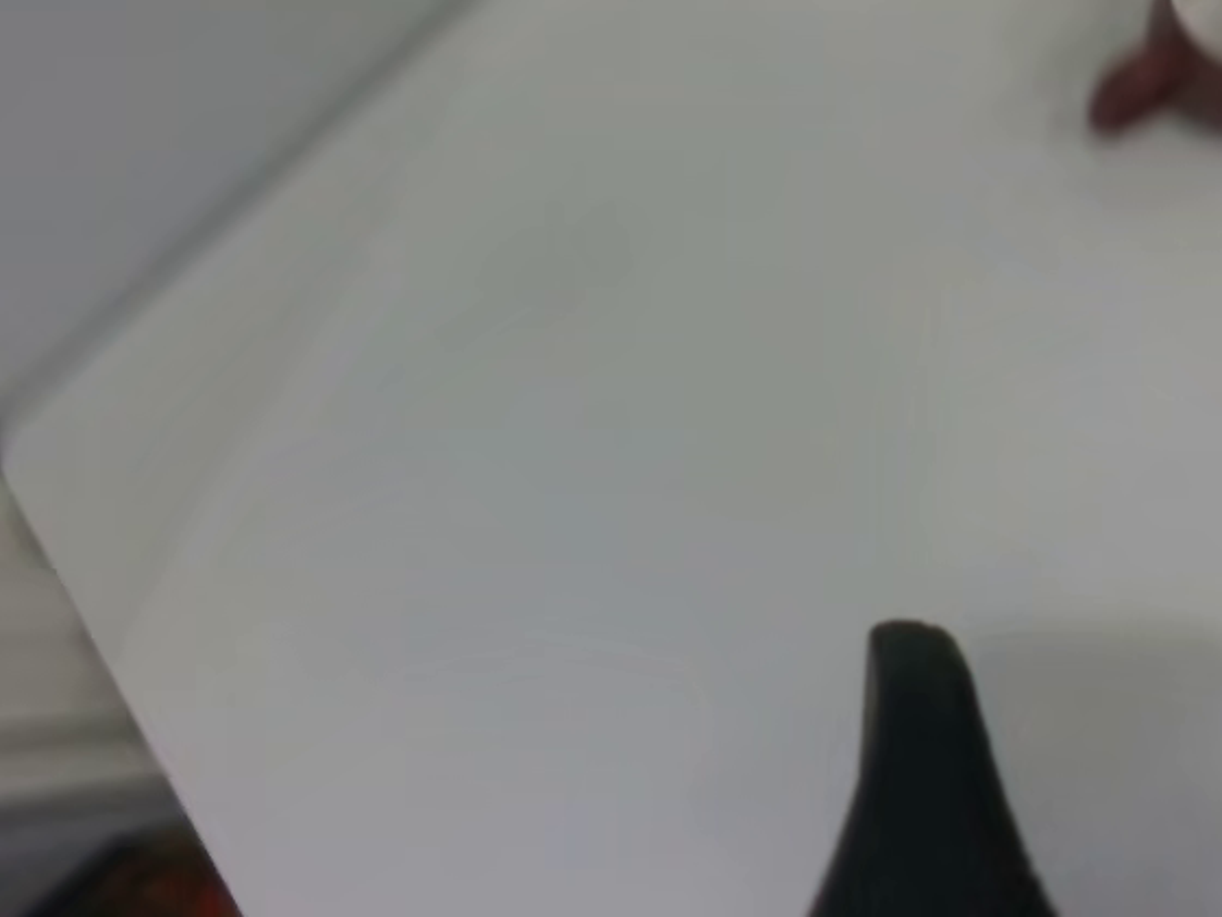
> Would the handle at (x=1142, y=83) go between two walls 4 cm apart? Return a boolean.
True
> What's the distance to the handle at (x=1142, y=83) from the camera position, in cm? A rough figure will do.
Somewhere near 58 cm.
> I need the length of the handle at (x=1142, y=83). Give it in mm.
around 50 mm
